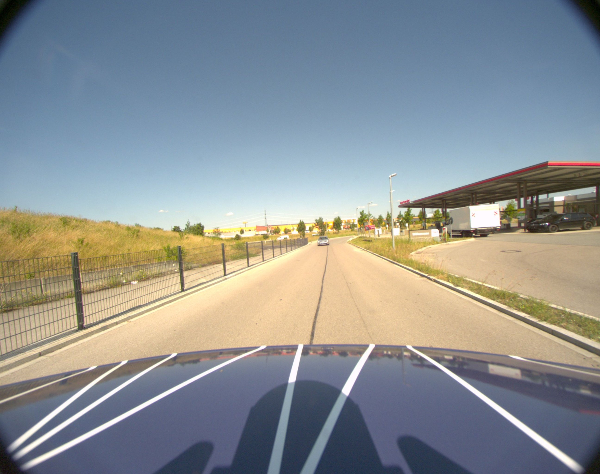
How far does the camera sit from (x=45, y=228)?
14.5 meters

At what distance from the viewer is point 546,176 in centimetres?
2176

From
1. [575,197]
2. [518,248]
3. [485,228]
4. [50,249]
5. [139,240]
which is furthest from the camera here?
[575,197]

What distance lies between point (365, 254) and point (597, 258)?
10.5 meters

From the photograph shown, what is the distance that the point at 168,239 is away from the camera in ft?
77.1

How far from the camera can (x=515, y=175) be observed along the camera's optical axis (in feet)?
68.6

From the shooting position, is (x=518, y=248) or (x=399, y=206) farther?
(x=399, y=206)

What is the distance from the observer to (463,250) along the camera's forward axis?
14042 mm

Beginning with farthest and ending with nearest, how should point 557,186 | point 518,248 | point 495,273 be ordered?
point 557,186 > point 518,248 > point 495,273

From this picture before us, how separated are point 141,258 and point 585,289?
21.3m

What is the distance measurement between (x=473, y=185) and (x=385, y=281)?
1101 inches

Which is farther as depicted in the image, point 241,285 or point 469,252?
point 469,252

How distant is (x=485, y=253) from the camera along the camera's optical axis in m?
12.2

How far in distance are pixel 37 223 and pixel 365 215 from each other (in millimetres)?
57673

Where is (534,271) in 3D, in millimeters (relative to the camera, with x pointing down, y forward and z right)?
(1119, 7361, 8140)

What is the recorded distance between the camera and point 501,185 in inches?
1003

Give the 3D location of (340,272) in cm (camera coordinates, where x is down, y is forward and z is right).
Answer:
(148, 953, 177)

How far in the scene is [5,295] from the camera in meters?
5.91

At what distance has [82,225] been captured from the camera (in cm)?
1706

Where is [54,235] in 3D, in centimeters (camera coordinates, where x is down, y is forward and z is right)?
(-25, 1266, -1480)

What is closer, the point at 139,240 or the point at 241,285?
the point at 241,285

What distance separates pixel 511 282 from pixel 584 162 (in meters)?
22.3

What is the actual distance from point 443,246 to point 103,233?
2608 centimetres
